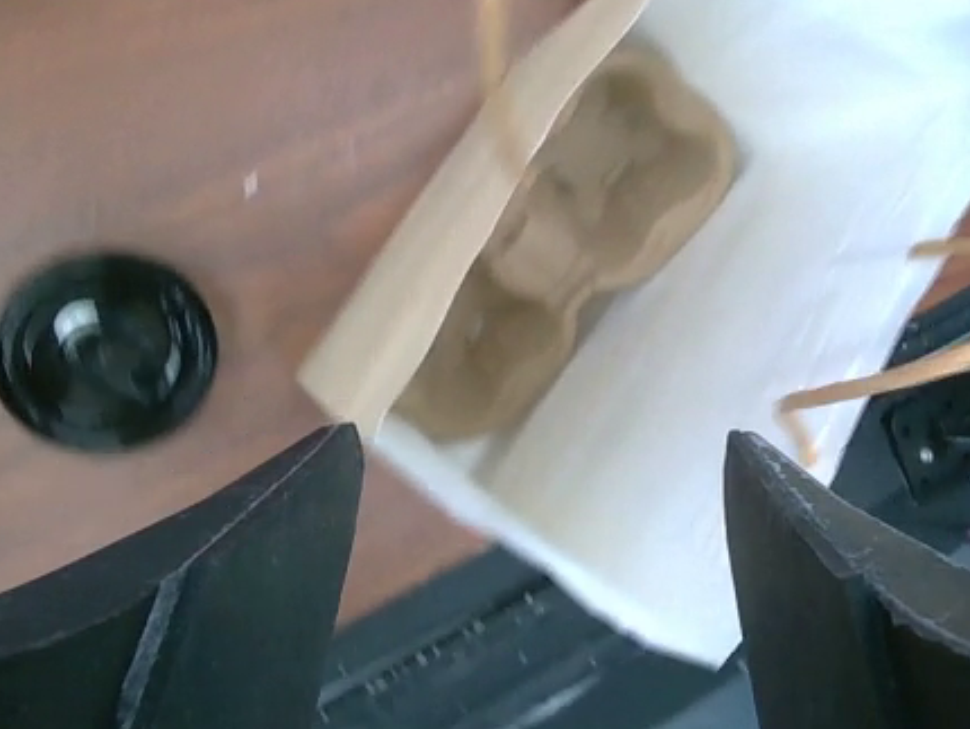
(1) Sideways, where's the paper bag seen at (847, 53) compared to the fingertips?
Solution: 4.2 in right to line up with the paper bag seen at (847, 53).
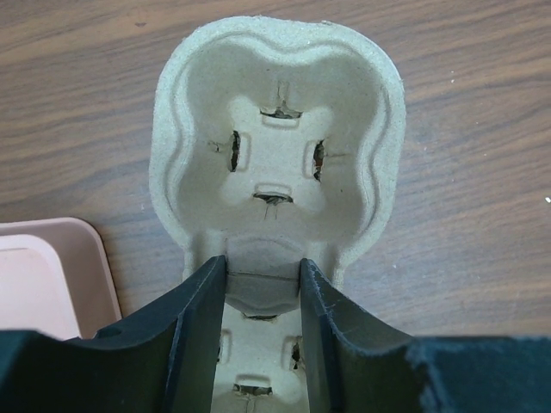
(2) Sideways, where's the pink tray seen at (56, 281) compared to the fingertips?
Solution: 4.5 in left to line up with the pink tray seen at (56, 281).
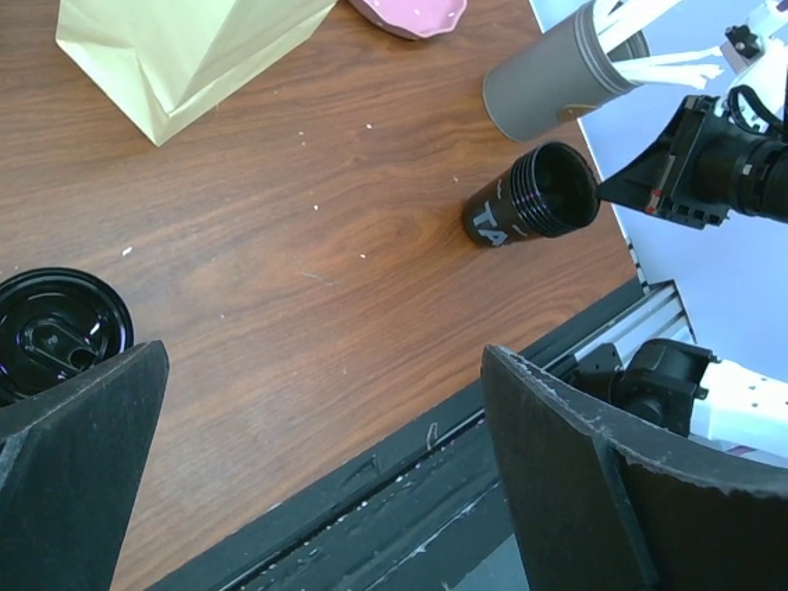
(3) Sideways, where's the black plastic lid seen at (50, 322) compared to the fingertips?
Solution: 7.0 in left to line up with the black plastic lid seen at (50, 322).
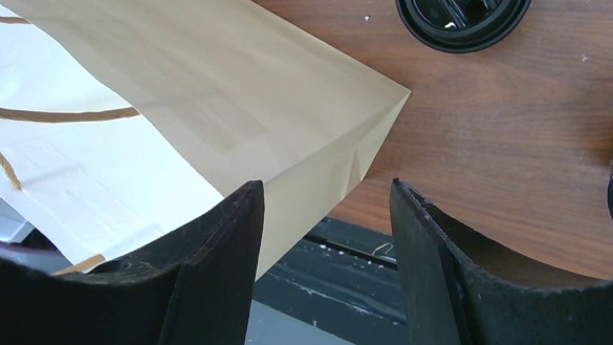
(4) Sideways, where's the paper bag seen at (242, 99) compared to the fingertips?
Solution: 1.8 in left to line up with the paper bag seen at (242, 99).
